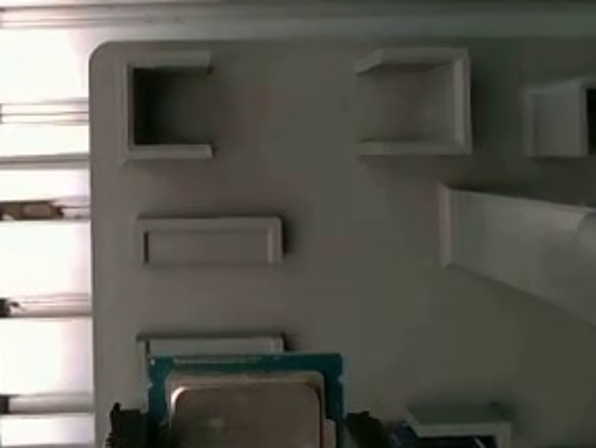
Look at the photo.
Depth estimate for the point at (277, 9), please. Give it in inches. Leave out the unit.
13
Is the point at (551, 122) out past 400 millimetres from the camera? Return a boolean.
false
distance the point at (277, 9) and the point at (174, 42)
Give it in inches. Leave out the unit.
2
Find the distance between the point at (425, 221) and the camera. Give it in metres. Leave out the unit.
0.34
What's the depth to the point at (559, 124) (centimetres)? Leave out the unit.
32
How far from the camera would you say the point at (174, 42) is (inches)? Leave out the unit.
13
